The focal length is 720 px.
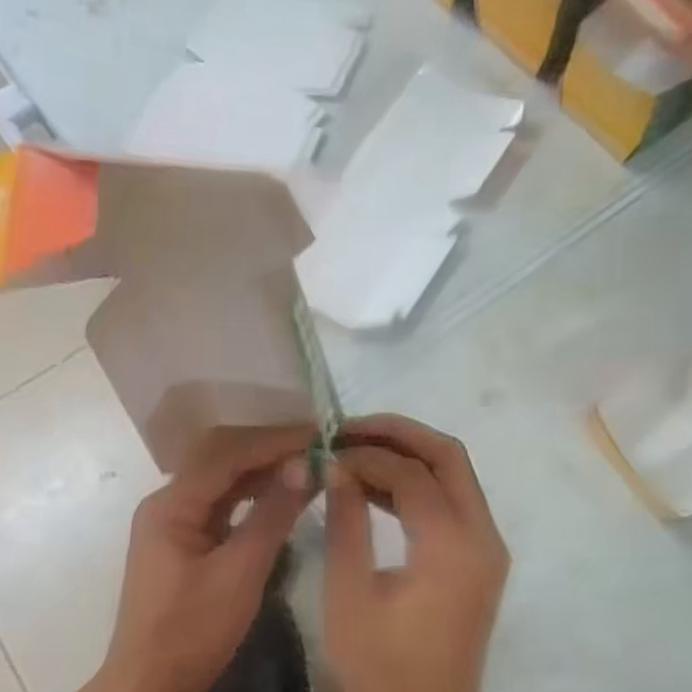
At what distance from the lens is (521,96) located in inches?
29.52

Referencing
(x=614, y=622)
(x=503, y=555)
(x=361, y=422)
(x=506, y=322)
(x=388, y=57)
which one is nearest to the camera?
(x=503, y=555)

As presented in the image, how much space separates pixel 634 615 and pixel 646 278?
307mm

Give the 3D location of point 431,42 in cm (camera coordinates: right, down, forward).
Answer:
(9.3, -32.8, 78.0)

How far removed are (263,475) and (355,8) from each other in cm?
64.1

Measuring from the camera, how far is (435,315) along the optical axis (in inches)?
26.45

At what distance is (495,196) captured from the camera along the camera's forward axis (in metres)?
0.715

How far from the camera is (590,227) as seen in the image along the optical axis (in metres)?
0.722

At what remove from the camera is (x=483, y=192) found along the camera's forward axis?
712 millimetres

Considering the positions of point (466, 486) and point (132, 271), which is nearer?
point (466, 486)

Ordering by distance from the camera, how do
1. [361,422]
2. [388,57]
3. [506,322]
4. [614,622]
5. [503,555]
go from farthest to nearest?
1. [388,57]
2. [506,322]
3. [614,622]
4. [361,422]
5. [503,555]

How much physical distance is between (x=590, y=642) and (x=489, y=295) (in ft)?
1.015

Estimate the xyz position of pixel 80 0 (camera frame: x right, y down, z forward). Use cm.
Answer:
(-30.7, -39.9, 83.4)

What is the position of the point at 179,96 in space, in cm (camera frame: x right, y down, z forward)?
(-18.3, -27.4, 79.1)

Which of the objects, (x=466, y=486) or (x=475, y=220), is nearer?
(x=466, y=486)

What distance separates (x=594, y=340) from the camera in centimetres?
64.8

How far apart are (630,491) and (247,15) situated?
2.098 feet

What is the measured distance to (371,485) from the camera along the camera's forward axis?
1.007 ft

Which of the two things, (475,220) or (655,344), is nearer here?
(655,344)

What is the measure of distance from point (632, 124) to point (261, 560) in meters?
0.570

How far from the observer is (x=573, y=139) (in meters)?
0.755

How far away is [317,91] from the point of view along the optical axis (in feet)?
2.534

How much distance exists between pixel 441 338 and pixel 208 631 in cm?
40.6
